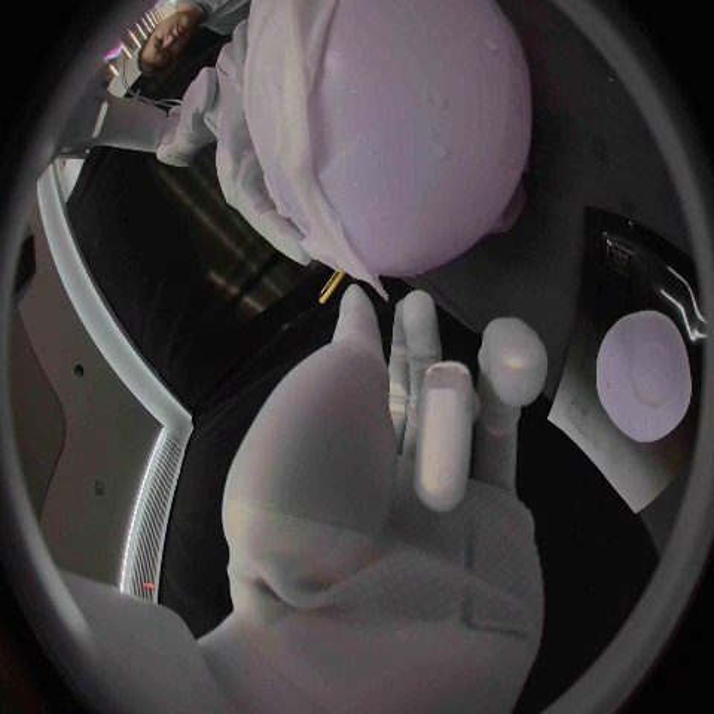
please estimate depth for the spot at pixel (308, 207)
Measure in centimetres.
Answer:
8.0 cm.
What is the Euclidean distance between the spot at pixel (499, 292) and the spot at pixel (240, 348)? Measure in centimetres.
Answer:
126.2 cm.
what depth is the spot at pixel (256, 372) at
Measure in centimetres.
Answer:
105.5 cm.
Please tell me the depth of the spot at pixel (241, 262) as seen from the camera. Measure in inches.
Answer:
36.2 in.
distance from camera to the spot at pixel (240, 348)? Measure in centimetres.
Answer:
108.9 cm.
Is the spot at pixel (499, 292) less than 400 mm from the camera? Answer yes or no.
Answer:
Yes.
